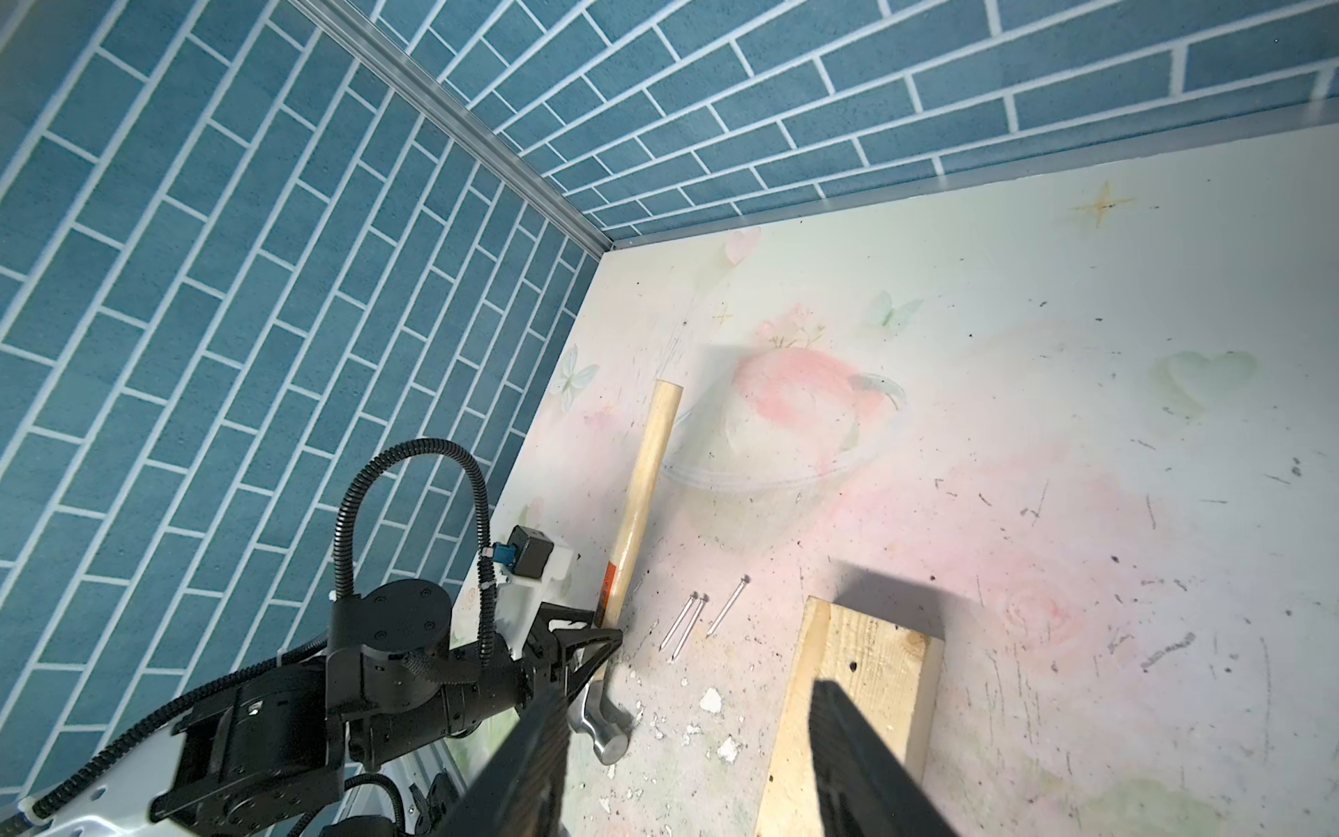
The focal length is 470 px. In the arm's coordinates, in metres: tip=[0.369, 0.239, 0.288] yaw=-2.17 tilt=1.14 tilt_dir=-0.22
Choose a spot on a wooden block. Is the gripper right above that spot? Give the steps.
Wooden block: pixel (853, 649)
Where the gripper would land: (974, 727)
Error right in the image: about -0.050 m
Error up in the image: about 0.040 m
Image right, in the arm's axes = (cos(yaw), sin(yaw)) = (cos(-2.17), sin(-2.17)) = (-0.564, -0.826)
Image up, in the arm's axes = (-sin(yaw), cos(yaw)) = (0.826, -0.564)
Move = error right * image right + error up * image up = -0.050 * (-0.564, -0.826) + 0.040 * (0.826, -0.564) = (0.061, 0.019) m
New position = tip + move = (0.369, 0.239) + (0.061, 0.019) = (0.430, 0.258) m
Distance to move = sqrt(0.061^2 + 0.019^2) = 0.064 m
Lined up (within 0.02 m)? 0.064 >= 0.02, so no
